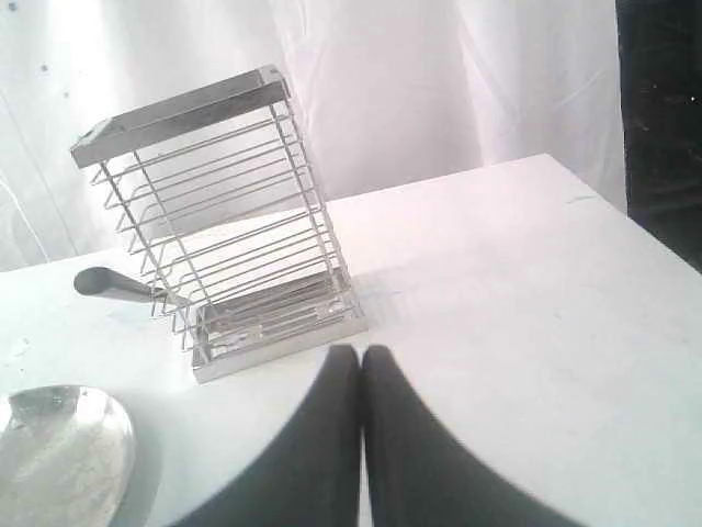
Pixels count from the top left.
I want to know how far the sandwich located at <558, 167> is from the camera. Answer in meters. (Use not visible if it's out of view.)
not visible
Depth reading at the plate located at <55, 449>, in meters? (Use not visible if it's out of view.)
0.412
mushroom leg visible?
no
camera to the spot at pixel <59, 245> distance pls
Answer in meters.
0.868
